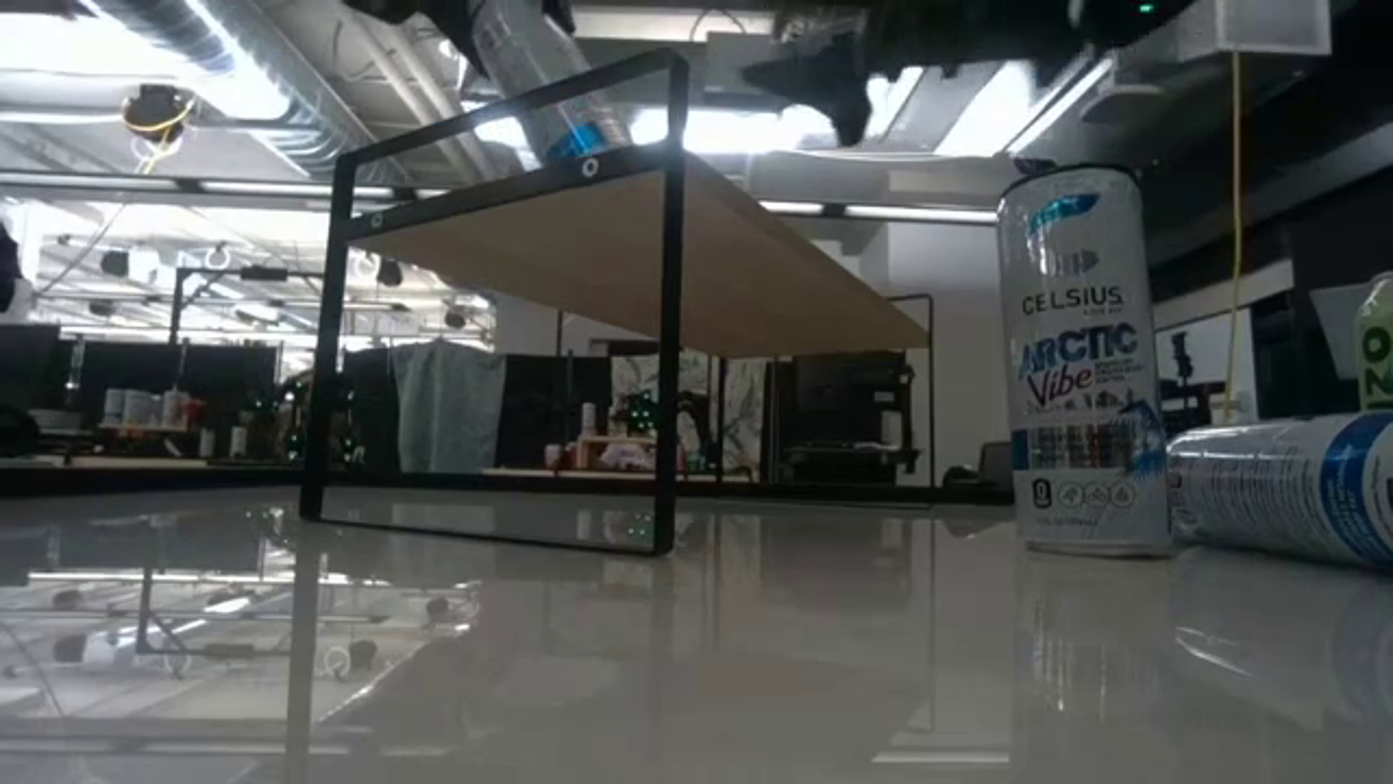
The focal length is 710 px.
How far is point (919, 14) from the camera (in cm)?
45.0
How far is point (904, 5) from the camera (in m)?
0.448
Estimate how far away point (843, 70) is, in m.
0.512
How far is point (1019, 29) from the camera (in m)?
0.462
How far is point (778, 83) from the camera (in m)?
0.496
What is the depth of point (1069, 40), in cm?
46.3
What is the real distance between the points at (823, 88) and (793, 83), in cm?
2.2
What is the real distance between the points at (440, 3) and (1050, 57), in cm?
39.6
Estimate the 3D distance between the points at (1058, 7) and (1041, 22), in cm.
1.3
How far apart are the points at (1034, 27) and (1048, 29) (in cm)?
1.0
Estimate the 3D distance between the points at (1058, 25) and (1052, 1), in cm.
1.6
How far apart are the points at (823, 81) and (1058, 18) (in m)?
0.153
